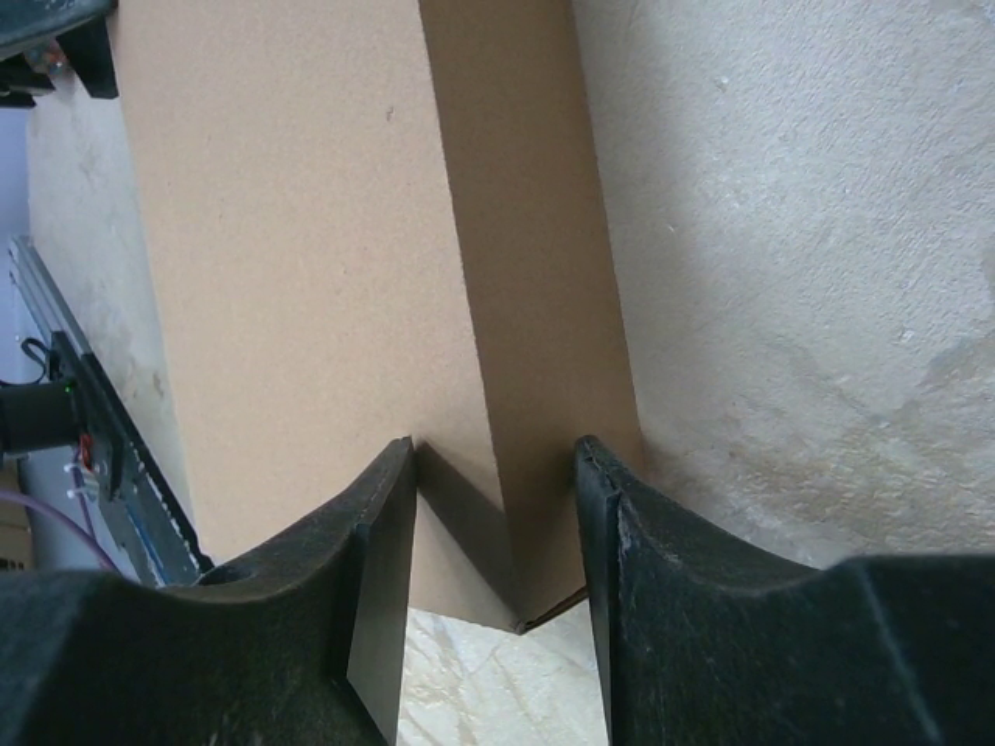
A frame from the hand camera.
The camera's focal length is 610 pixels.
Along the gripper's pointing direction, how far is the fingertip plane from the box at (367, 171)?
=> Approx. 1.9 inches.
Relative to the hand, does the box at (367, 171) fall on the left or right?
=> Pretty sure it's left.
